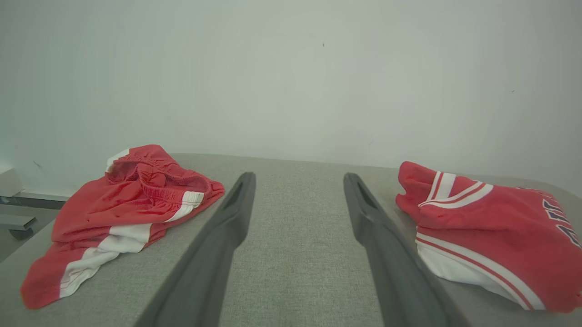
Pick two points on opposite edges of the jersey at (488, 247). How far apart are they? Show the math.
Real span ≈ 11.5 cm
Opposite edges: (480, 286), (501, 186)
Apparent span = √((501 - 480)² + (286 - 186)²) = 102 px
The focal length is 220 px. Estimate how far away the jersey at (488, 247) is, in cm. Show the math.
Distance from the camera = focal length × real span / apparent span = 220 × 11.5 / 102 = 24.8 cm
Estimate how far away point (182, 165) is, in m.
0.451
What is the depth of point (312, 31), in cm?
54.5
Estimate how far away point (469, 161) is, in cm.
70.0
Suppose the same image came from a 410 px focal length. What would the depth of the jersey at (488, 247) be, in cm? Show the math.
Distance from the camera = focal length × real span / apparent span = 410 × 11.5 / 102 = 46.2 cm
